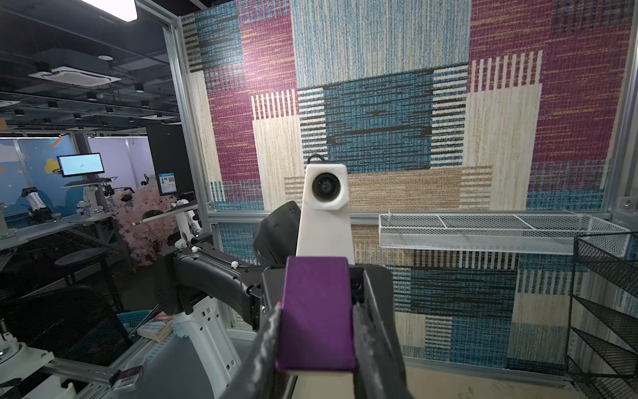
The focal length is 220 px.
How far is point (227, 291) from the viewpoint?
1.072ft

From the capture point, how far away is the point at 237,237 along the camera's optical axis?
0.738 meters

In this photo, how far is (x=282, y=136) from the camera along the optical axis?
621 millimetres

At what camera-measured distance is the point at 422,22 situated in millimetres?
487

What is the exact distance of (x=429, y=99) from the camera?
20.43 inches

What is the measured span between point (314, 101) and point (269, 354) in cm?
57.9

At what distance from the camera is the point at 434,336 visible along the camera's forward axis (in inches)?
25.87

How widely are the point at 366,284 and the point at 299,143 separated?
511mm

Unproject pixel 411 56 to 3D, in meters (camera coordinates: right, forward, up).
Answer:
(0.217, 0.507, 0.295)

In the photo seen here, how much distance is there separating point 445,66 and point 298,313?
23.28 inches

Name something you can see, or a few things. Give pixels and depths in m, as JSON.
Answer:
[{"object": "wedge", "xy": [316, 311], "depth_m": 0.093}]

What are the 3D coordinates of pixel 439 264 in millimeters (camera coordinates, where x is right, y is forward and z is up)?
(334, 604, -171)

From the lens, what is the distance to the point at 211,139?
677 millimetres

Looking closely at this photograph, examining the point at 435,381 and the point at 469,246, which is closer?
the point at 469,246

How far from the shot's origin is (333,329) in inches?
3.52

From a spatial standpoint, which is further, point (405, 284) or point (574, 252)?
point (405, 284)

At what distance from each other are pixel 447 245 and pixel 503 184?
0.650 feet

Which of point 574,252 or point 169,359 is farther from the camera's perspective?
point 169,359
